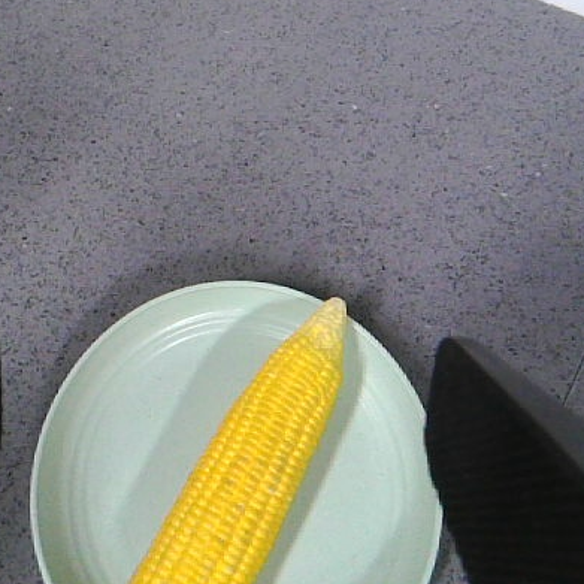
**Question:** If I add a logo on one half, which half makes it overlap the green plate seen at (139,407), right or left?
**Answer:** Left.

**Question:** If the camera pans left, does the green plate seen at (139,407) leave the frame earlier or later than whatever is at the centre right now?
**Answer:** Later.

